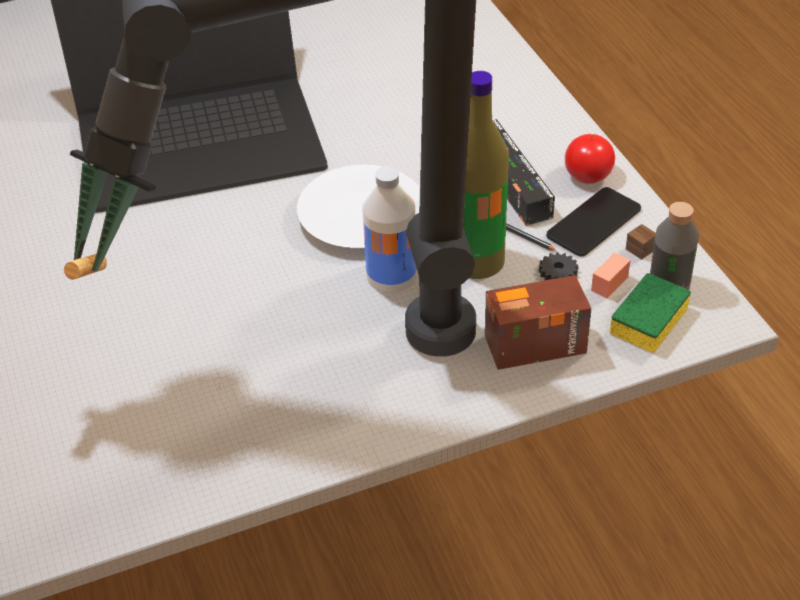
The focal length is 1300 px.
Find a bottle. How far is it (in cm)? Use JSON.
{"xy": [676, 246], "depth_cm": 166.0}
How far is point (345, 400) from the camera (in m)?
1.61
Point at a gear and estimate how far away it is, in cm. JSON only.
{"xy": [555, 263], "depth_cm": 176.4}
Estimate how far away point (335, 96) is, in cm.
207.0
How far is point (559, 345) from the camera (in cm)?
163.4
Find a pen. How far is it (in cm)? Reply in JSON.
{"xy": [530, 237], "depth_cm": 180.6}
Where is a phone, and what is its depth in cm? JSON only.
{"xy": [593, 221], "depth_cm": 182.5}
